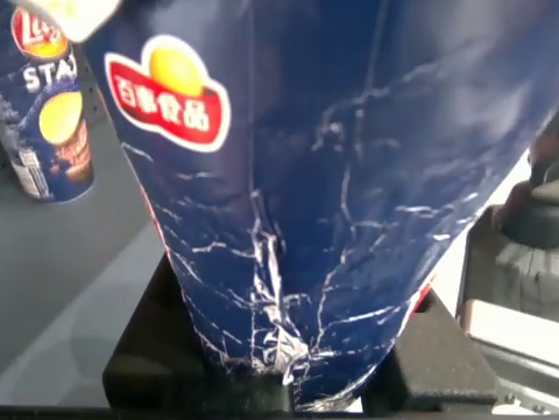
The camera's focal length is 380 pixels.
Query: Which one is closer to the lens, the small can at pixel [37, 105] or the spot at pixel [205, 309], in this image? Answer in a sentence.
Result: It looks like the spot at pixel [205, 309] is nearer.
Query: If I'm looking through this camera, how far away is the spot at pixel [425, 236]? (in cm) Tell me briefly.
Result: 5.1 centimetres, roughly.
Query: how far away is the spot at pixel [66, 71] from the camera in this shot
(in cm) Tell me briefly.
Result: Somewhere near 28.3 centimetres.
